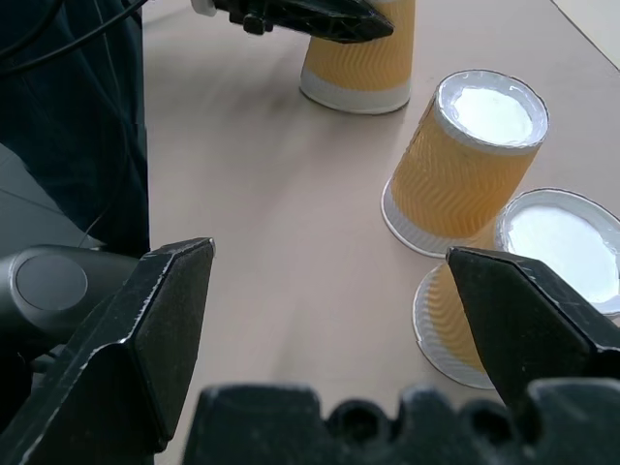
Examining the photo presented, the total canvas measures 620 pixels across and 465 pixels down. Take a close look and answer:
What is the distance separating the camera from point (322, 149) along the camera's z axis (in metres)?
0.27

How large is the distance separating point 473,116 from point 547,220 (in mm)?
60

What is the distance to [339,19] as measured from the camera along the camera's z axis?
0.702ft

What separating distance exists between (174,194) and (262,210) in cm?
5.8

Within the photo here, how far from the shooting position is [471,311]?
93 millimetres

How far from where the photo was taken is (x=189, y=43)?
330 mm

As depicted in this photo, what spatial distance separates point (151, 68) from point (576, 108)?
0.35m

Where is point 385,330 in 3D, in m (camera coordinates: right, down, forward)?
(0.044, 0.054, 0.208)

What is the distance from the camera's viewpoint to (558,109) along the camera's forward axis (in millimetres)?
310

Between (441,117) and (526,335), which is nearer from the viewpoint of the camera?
(526,335)

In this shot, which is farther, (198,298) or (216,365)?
(216,365)

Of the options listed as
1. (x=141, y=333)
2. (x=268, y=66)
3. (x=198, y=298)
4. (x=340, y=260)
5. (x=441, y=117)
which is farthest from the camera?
(x=268, y=66)

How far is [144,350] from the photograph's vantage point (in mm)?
60

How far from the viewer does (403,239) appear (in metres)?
0.23

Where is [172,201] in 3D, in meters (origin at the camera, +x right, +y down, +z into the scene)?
(-0.084, -0.019, 0.244)

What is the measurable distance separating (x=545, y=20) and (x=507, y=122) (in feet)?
1.00

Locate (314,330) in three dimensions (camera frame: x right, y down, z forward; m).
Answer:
(0.005, 0.053, 0.205)

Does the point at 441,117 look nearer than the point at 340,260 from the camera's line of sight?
Yes

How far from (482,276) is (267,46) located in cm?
30.7

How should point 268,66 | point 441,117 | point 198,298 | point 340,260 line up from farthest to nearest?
point 268,66 → point 340,260 → point 441,117 → point 198,298

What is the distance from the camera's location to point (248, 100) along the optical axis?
0.971ft

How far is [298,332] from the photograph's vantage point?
0.20m

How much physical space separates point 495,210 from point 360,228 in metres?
0.08
